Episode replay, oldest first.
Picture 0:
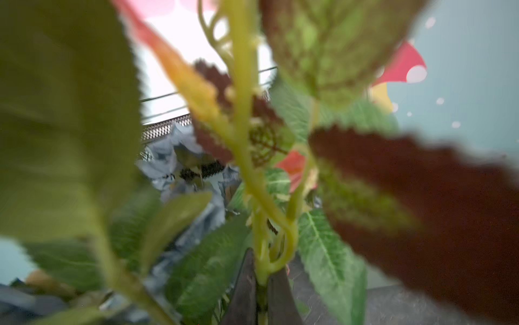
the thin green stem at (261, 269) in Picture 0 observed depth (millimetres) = 76
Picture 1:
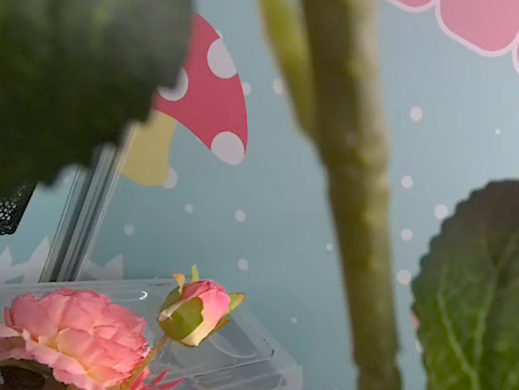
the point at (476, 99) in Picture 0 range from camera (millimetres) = 401
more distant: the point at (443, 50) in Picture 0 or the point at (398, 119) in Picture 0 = point at (398, 119) in Picture 0
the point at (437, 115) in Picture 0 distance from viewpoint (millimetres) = 473
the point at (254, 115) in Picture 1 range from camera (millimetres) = 740
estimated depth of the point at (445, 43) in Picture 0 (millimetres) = 414
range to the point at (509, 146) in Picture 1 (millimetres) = 603
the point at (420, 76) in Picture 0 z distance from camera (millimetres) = 478
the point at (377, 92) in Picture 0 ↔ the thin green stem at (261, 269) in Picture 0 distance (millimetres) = 684
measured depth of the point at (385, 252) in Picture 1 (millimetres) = 69
